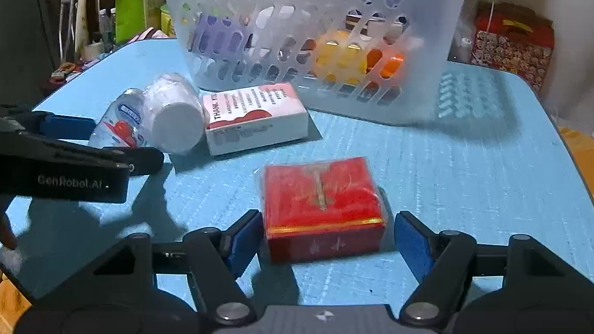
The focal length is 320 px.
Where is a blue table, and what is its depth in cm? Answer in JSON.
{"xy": [485, 175], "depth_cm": 20.7}
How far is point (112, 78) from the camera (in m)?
0.33
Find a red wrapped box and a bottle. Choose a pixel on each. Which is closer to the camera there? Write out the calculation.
Red wrapped box: at (323, 212), depth ≈ 13.8 cm
Bottle: at (117, 123), depth ≈ 18.2 cm
Depths: 13.8 < 18.2
Closer: red wrapped box
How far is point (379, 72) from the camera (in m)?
0.23
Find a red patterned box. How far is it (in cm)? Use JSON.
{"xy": [513, 41], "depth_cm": 82.9}
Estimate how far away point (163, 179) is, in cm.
19.7
